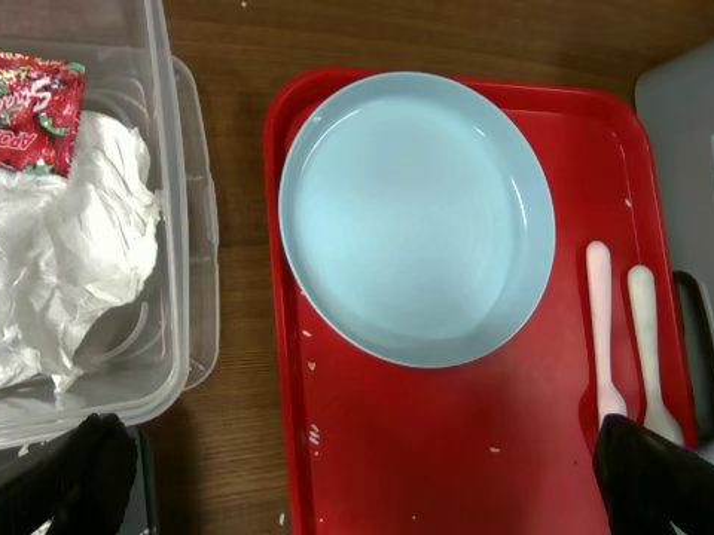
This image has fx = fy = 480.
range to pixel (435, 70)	34 cm
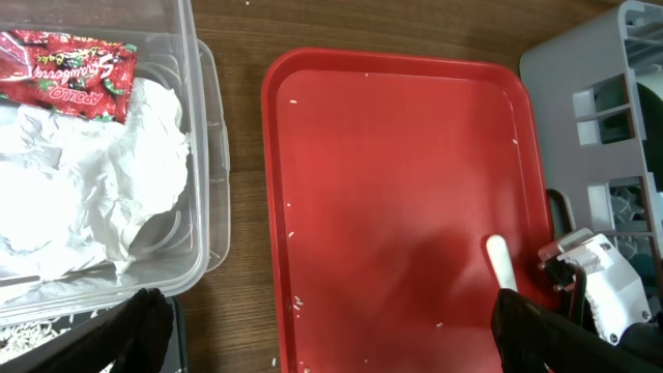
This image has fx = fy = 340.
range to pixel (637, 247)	30 cm
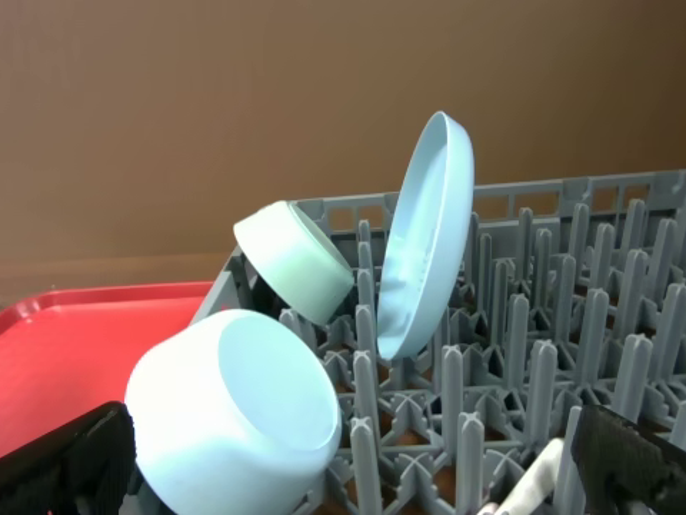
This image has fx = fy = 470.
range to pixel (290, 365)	26 cm
